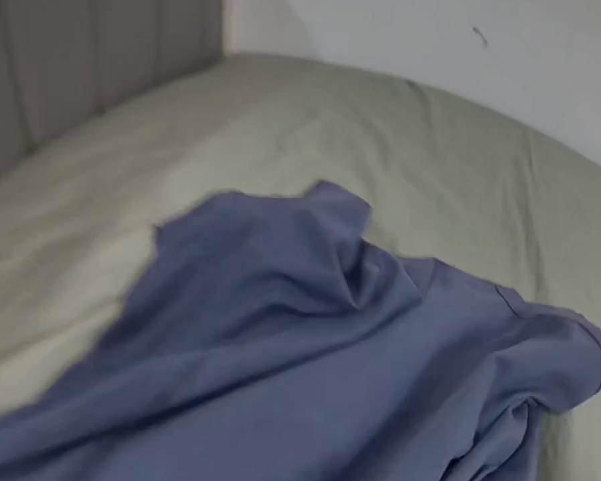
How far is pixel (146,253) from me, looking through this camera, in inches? approx. 10.4 inches
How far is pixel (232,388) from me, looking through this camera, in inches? approx. 7.0 inches
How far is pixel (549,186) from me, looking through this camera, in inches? approx. 20.2 inches
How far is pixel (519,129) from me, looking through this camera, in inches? approx. 29.1 inches
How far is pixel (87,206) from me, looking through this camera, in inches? approx. 12.1 inches
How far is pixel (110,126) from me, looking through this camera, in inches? approx. 18.4 inches
